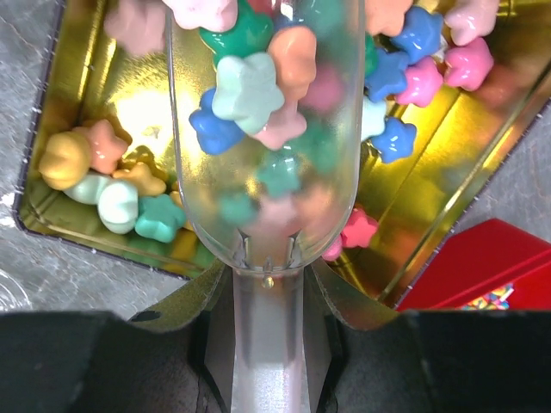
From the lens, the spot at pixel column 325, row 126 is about 0.101 meters away.
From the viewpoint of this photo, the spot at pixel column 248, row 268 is 0.109 meters away.
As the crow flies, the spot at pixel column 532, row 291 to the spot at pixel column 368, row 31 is 0.284 meters.
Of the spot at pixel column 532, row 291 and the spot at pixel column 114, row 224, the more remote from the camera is the spot at pixel column 532, row 291.
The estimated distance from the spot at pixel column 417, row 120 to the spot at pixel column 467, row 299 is 0.129 meters.
